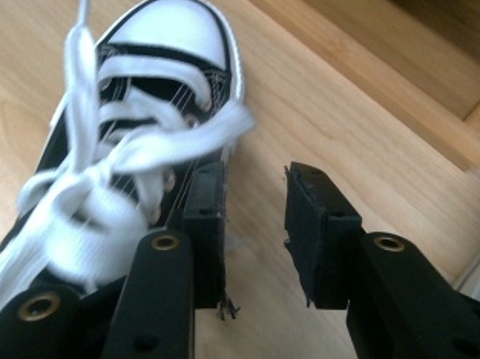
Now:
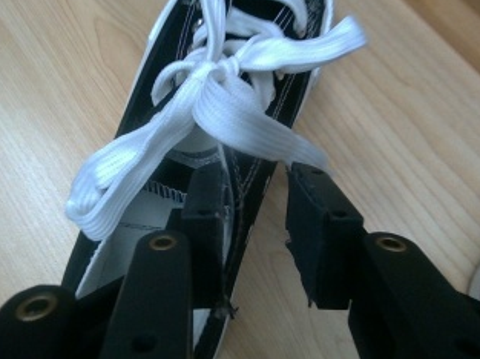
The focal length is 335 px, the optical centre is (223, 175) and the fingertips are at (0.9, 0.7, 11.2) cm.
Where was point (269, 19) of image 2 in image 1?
[166, 99]
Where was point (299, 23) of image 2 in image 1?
[201, 98]
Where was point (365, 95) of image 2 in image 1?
[291, 154]
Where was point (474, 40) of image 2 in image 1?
[388, 89]
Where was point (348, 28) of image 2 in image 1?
[232, 112]
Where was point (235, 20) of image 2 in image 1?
[132, 103]
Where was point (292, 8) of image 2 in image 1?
[190, 85]
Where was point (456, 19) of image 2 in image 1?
[368, 70]
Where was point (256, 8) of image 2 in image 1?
[155, 87]
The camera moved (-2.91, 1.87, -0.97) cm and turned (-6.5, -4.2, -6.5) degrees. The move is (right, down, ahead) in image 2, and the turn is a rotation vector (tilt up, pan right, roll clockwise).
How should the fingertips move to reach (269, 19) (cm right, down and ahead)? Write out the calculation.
Same point in image 1: (166, 99)
Lens distortion: small
Without the rotation = (166, 99) rotated by (6.5, 4.2, 6.5) degrees = (201, 54)
Parallax in x = 201 - 269 = -68 px
Pixels from centre = 201 - 223 = -22 px
Depth = (focal length * move right - pixels from centre * move ahead) / parallax = (335 * (-2.91) - (-22) * (-0.97)) / (-68) = (-974.85 - 21.34) / (-68) = -996.19 / (-68) = 14.6 cm
Right of the camera = (x - centre x) * depth / focal length = (269 - 223) * 14.6 / 335 = 2.0 cm
Down from the camera = (y - centre y) * depth / focal length = (19 - 175) * 14.6 / 335 = -6.8 cm
From the fingertips = (right, down, depth) - fingertips = (2.0, -6.8, 14.6) - (0.9, 0.7, 11.2) = (1.1, -7.5, 3.4) cm
If I closed now, would that point be between the fingertips? no
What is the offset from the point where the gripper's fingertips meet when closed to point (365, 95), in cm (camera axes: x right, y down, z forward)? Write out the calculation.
Same point in image 1: (291, 154)
Lens distortion: small
Without the rotation = (291, 154) rotated by (6.5, 4.2, 6.5) degrees = (322, 124)
Parallax in x = 322 - 365 = -43 px
Pixels from centre = 322 - 223 = 99 px
Depth = (focal length * move right - pixels from centre * move ahead) / parallax = (335 * (-2.91) - 99 * (-0.97)) / (-43) = (-974.85 - (-96.03)) / (-43) = -878.82 / (-43) = 20.4 cm
Right of the camera = (x - centre x) * depth / focal length = (365 - 223) * 20.4 / 335 = 8.6 cm
Down from the camera = (y - centre y) * depth / focal length = (95 - 175) * 20.4 / 335 = -4.9 cm
From the fingertips = (right, down, depth) - fingertips = (8.6, -4.9, 20.4) - (0.9, 0.7, 11.2) = (7.7, -5.6, 9.2) cm
If I closed now, would that point be between the fingertips? no
